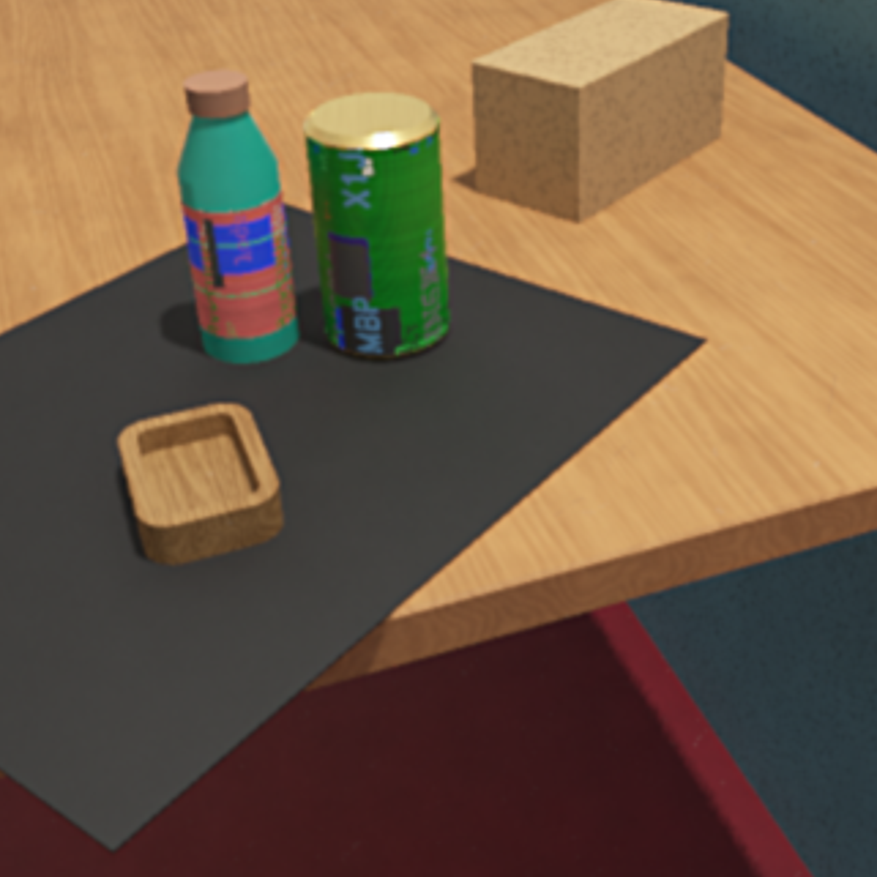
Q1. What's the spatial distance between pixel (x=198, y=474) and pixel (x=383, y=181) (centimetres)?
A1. 16.0

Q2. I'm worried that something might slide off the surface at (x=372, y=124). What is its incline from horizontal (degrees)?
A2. 1

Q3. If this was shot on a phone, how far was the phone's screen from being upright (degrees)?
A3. 35

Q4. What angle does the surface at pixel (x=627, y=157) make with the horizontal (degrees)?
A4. 90

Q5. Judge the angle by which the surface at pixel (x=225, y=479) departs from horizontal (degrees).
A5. 0

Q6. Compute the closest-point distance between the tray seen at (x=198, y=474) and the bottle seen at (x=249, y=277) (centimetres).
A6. 6.9

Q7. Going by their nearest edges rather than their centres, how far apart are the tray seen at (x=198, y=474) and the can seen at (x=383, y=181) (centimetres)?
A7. 8.4

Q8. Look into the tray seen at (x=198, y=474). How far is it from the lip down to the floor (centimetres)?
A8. 1.3

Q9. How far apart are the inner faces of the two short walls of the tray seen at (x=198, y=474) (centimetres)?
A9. 6.7

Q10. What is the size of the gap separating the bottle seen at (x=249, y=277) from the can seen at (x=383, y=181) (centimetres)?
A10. 1.4

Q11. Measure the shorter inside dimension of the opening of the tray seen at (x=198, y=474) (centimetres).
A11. 4.3

